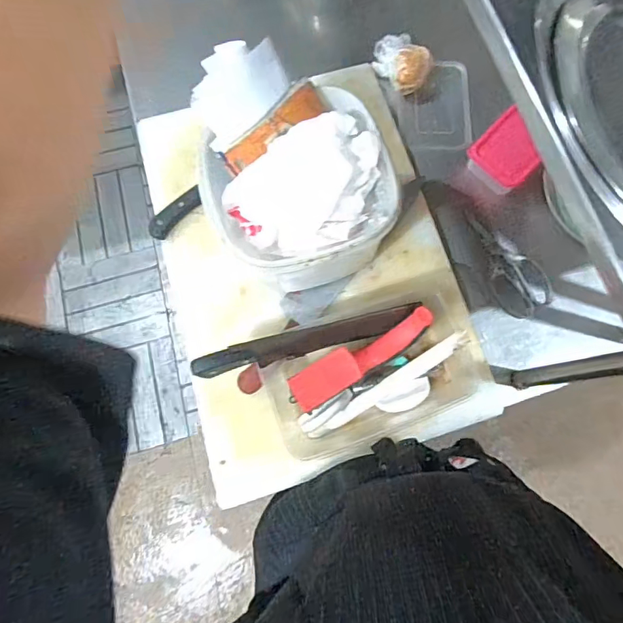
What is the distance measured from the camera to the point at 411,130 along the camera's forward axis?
765 millimetres

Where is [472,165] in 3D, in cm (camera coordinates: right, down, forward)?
(26.0, -23.4, 73.3)

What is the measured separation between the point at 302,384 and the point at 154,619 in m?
1.123

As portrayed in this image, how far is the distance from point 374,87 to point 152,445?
1183mm

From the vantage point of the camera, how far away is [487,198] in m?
0.734

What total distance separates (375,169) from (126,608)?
1.339 metres

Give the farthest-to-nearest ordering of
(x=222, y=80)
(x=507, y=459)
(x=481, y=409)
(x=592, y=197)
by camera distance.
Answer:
(x=507, y=459) > (x=481, y=409) > (x=222, y=80) > (x=592, y=197)

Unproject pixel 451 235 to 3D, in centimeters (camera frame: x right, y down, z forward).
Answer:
(21.3, -11.5, 70.5)

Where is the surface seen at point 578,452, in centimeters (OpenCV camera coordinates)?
(79.5, 41.6, 141.9)

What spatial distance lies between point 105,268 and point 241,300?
3.322 ft

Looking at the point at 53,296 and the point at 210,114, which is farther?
the point at 53,296

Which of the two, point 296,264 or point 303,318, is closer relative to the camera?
point 296,264

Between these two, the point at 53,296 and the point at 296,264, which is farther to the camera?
the point at 53,296

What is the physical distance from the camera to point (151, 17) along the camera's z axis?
95.3 cm

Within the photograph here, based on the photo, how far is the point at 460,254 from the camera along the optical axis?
0.702 m

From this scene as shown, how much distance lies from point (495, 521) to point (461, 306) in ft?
1.141

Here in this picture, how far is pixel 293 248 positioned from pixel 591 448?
4.221ft

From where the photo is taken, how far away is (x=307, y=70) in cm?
103.4

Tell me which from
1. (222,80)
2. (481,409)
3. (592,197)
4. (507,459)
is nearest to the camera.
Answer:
(592,197)

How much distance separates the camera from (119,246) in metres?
1.585

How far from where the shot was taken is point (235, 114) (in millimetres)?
544

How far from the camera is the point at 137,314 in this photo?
155.4 centimetres

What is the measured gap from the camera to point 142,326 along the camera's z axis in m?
1.536
